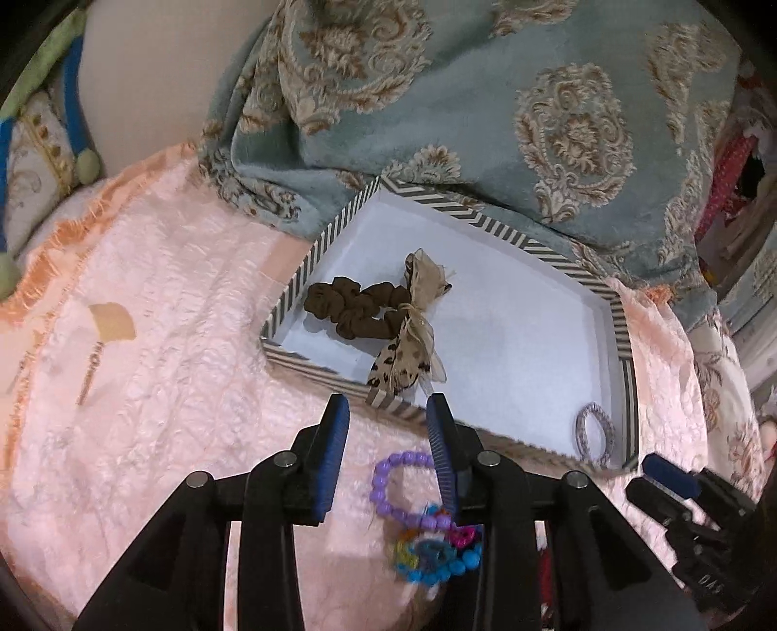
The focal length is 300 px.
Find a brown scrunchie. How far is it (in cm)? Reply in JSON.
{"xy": [341, 301], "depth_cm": 21.5}
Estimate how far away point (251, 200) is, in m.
0.282
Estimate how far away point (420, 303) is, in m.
0.227
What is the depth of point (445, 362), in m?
0.234
